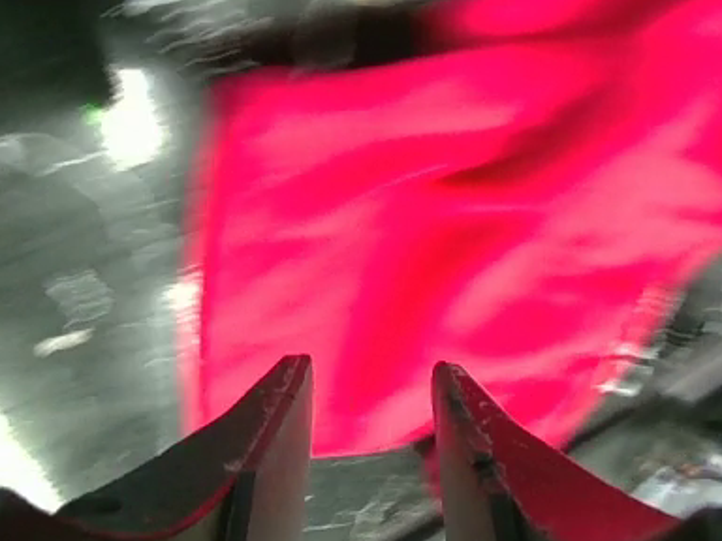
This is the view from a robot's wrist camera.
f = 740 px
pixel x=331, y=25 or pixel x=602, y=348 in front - Pixel x=331, y=25
